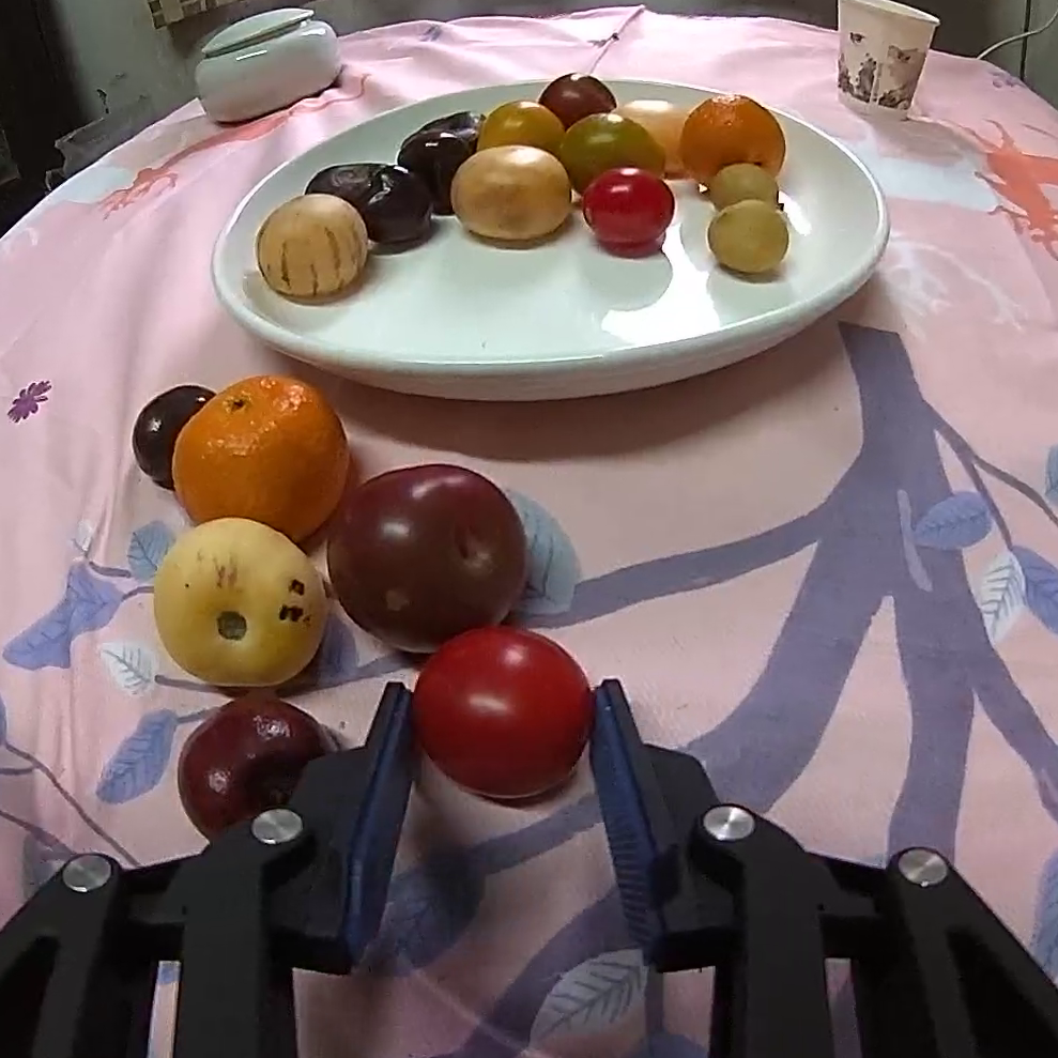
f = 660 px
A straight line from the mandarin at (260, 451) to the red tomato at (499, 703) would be 8 cm long.
